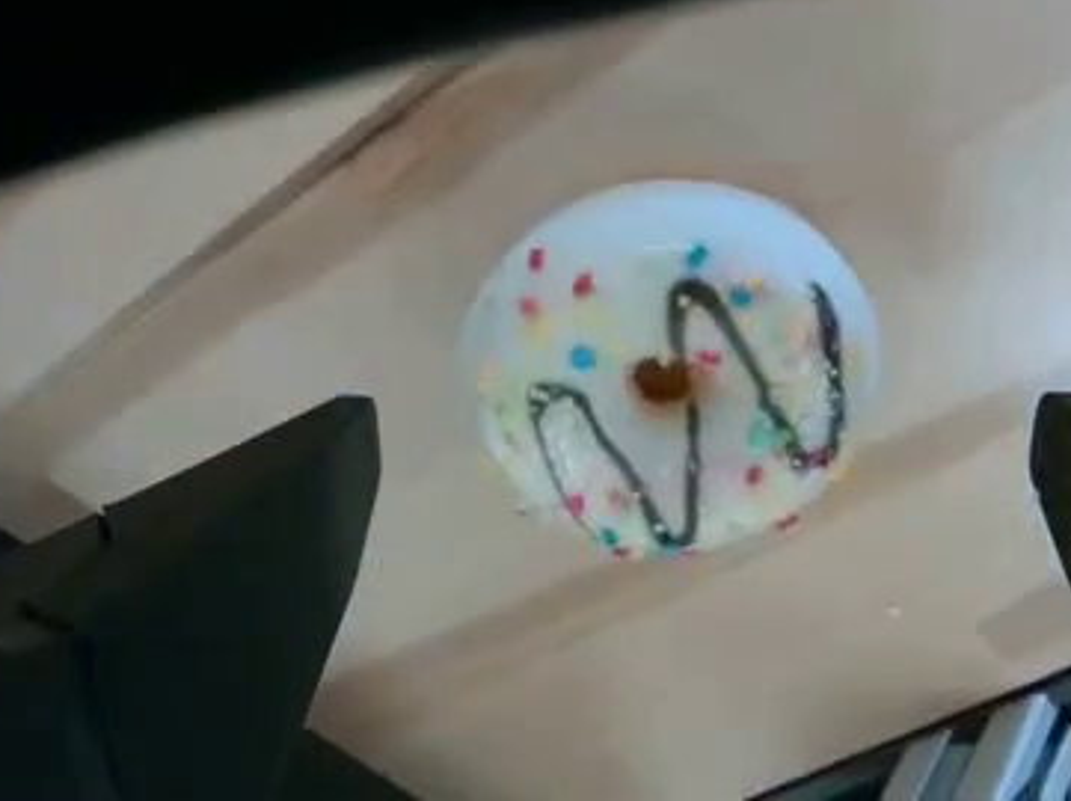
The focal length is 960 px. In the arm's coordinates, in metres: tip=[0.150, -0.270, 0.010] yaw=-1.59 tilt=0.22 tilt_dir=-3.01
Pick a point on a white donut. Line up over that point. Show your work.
White donut: pixel (674, 277)
Where the gripper would land: (709, 398)
Gap right in the image ≈ -0.004 m
Gap up in the image ≈ 0.016 m
Image right, in the arm's axes = (cos(yaw), sin(yaw)) = (cos(-1.59), sin(-1.59)) = (-0.019, -1.000)
Image up, in the arm's axes = (-sin(yaw), cos(yaw)) = (1.000, -0.019)
Move = gap right × image right + gap up × image up = -0.004 × (-0.019, -1.000) + 0.016 × (1.000, -0.019) = (0.016, 0.004) m
Target = tip + move = (0.150, -0.270) + (0.016, 0.004) = (0.166, -0.266) m
Distance to move = √(0.016² + 0.004²) = 0.016 m
Already lined up (within 0.02 m)? 0.016 < 0.02, so yes
